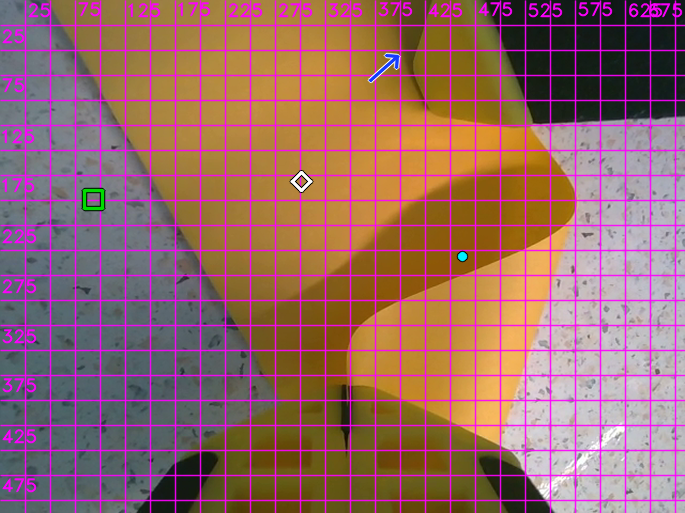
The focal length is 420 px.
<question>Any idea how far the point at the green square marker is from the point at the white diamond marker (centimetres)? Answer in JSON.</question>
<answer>{"value_cm": 4.8}</answer>
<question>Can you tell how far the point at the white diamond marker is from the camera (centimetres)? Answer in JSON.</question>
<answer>{"value_cm": 10.5}</answer>
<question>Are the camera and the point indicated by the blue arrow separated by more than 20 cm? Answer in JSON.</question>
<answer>{"value": false}</answer>
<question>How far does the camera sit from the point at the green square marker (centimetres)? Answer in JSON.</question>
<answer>{"value_cm": 9.4}</answer>
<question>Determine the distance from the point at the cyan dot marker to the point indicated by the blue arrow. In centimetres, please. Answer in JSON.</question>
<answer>{"value_cm": 5.7}</answer>
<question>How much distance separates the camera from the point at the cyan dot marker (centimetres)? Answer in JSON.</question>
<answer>{"value_cm": 11.7}</answer>
